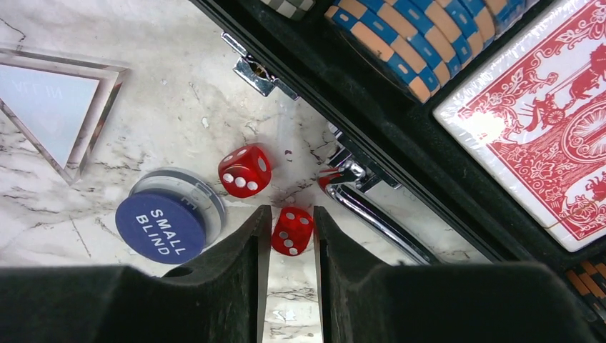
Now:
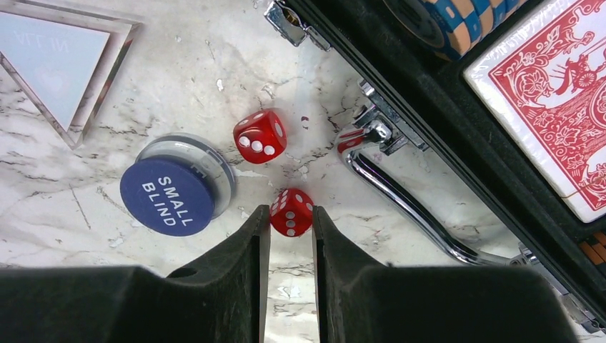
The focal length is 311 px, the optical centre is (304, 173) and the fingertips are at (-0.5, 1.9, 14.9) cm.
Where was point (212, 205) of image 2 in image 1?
[203, 235]
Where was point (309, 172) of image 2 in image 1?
[295, 202]
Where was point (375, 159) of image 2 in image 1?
[358, 190]
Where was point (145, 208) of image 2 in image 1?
[140, 238]
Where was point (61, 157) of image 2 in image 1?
[60, 191]
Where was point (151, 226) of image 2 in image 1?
[147, 255]
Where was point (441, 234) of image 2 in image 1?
[429, 260]
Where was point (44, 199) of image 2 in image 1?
[47, 229]
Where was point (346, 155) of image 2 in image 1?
[328, 188]
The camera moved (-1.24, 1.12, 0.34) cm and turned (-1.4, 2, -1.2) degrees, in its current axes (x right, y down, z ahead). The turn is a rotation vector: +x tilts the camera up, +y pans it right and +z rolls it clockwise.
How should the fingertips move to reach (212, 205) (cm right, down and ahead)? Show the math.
In image 1: (203, 235)
Lens distortion: small
Corrected for the turn = (203, 235) rotated by (1.4, -2, 1.2) degrees = (190, 226)
Disparity in x = 190 - 212 = -22 px
Pixels from centre = 190 - 304 = -114 px
Depth = (focal length * move right - pixels from centre * move ahead) / disparity = (311 * (-1.24) - (-114) * 0.34) / (-22) = (-385.64 - (-38.76)) / (-22) = -346.88 / (-22) = 15.8 cm
Right of the camera = (x - centre x) * depth / focal length = (212 - 304) * 15.8 / 311 = -4.7 cm
Down from the camera = (y - centre y) * depth / focal length = (205 - 173) * 15.8 / 311 = 1.6 cm
Offset = (right, down, depth) - fingertips = (-4.7, 1.6, 15.8) - (-0.5, 1.9, 14.9) = (-4.2, -0.3, 0.9) cm
Between the fingers? maybe
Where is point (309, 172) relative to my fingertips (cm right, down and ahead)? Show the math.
In image 1: (295, 202)
Lens distortion: small
Corrected for the turn = (295, 202) rotated by (1.4, -2, 1.2) degrees = (284, 194)
Disparity in x = 284 - 309 = -25 px
Pixels from centre = 284 - 304 = -20 px
Depth = (focal length * move right - pixels from centre * move ahead) / disparity = (311 * (-1.24) - (-20) * 0.34) / (-25) = (-385.64 - (-6.8)) / (-25) = -378.84 / (-25) = 15.2 cm
Right of the camera = (x - centre x) * depth / focal length = (309 - 304) * 15.2 / 311 = 0.2 cm
Down from the camera = (y - centre y) * depth / focal length = (172 - 173) * 15.2 / 311 = 0.0 cm
Offset = (right, down, depth) - fingertips = (0.2, 0.0, 15.2) - (-0.5, 1.9, 14.9) = (0.7, -1.9, 0.3) cm
Between the fingers? no
